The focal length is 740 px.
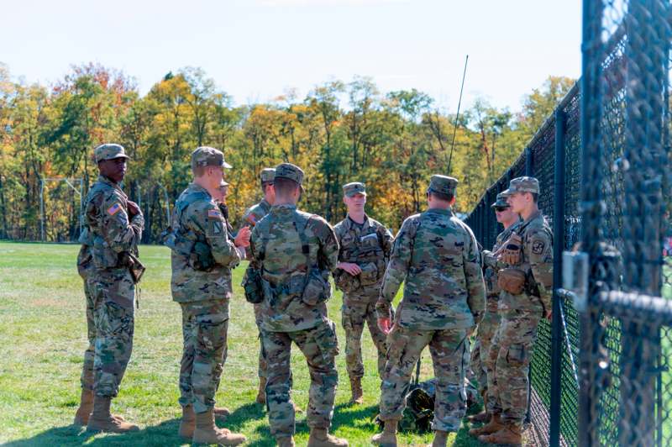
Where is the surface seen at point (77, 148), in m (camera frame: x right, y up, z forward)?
(-22.11, 6.44, 63.06)

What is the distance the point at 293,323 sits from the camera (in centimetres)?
555

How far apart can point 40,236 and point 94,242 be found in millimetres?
64850

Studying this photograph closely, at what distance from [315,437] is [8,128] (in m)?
64.6

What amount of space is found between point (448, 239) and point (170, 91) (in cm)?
5953

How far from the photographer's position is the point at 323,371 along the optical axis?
18.9ft

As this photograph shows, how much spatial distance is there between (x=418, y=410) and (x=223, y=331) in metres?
1.97

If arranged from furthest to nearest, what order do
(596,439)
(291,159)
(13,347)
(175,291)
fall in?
(291,159) → (13,347) → (175,291) → (596,439)

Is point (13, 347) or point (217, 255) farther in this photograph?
point (13, 347)

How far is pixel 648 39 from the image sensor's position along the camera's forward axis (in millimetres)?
2293

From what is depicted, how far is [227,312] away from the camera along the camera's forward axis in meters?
6.21

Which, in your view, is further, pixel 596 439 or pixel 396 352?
pixel 396 352

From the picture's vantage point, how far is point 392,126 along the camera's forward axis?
58.6 meters

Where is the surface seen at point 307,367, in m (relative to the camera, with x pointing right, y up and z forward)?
(-0.37, -1.85, 9.46)

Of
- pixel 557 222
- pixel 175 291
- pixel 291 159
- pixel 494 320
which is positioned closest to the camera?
pixel 557 222

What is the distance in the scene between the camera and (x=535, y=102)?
52.0m

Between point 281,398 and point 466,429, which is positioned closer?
point 281,398

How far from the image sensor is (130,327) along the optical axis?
21.5 ft

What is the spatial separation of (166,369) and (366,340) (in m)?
3.69

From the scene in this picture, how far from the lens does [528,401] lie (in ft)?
24.0

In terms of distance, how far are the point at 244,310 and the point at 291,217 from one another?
402 inches

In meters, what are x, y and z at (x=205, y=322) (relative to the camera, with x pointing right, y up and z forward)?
(-1.08, -0.82, 6.10)

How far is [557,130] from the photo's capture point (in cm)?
542
